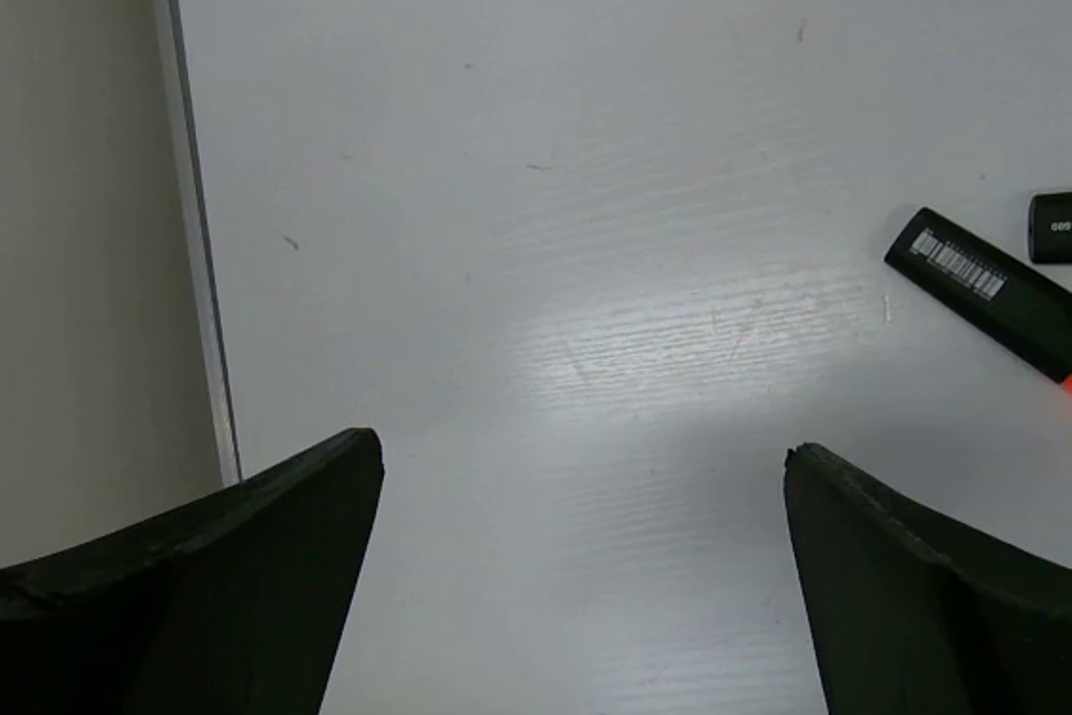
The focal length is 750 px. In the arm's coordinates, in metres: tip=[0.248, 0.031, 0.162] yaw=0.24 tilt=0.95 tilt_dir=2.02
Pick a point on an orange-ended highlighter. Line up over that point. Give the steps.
Orange-ended highlighter: at (1042, 316)
Where the gripper would land: (703, 425)
Offset right in the image ≈ 0.117 m
Offset up in the image ≈ 0.038 m
Image right, in the arm's axes = (cos(yaw), sin(yaw)) = (cos(0.24), sin(0.24)) = (0.971, 0.238)
Image up, in the arm's axes = (-sin(yaw), cos(yaw)) = (-0.238, 0.971)
Move = offset right × image right + offset up × image up = 0.117 × (0.971, 0.238) + 0.038 × (-0.238, 0.971) = (0.105, 0.065) m
New position = tip + move = (0.248, 0.031) + (0.105, 0.065) = (0.353, 0.096) m
Length of the move = √(0.105² + 0.065²) = 0.123 m
Lined up before moving (within 0.02 m)? 0.123 ≥ 0.02, so no
